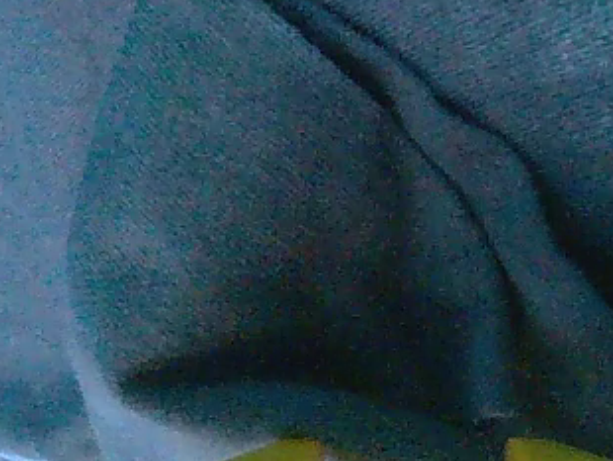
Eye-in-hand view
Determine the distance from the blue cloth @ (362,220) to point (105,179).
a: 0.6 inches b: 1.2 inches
b: 1.2 inches
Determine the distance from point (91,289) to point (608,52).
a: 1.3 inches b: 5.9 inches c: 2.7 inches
c: 2.7 inches
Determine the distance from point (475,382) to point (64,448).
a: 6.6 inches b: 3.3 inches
a: 6.6 inches
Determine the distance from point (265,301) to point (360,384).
0.6 inches
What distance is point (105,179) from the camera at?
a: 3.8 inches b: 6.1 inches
a: 3.8 inches
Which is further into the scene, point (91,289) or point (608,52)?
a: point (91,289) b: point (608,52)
a: point (91,289)
